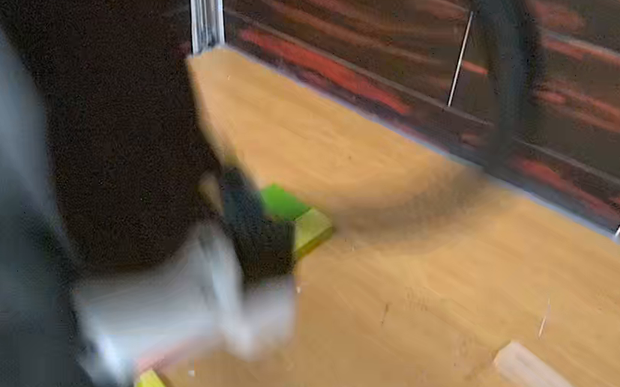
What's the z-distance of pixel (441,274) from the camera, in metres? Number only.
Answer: 0.517
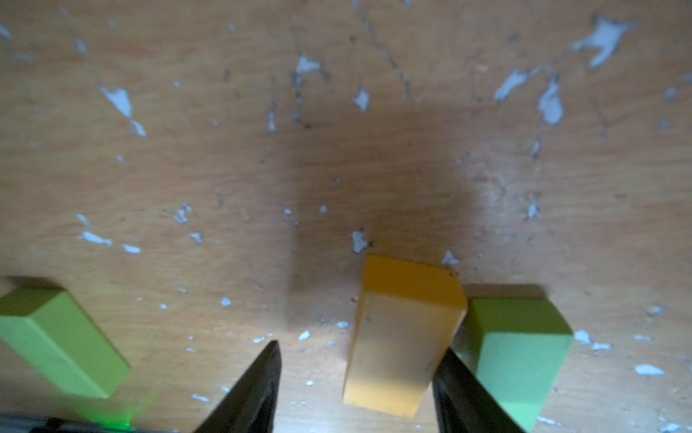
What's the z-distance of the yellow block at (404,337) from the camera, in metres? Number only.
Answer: 0.072
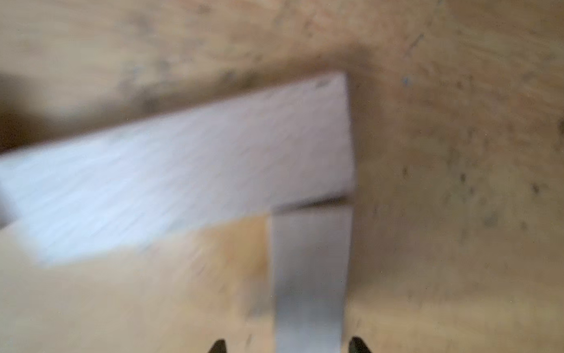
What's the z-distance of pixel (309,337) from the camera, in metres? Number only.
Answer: 0.092
